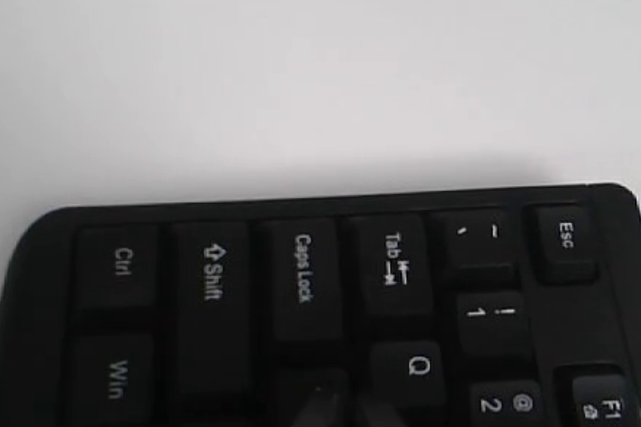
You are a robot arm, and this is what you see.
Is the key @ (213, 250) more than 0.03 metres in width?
no
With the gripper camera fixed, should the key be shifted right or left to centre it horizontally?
right
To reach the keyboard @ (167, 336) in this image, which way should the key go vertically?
down
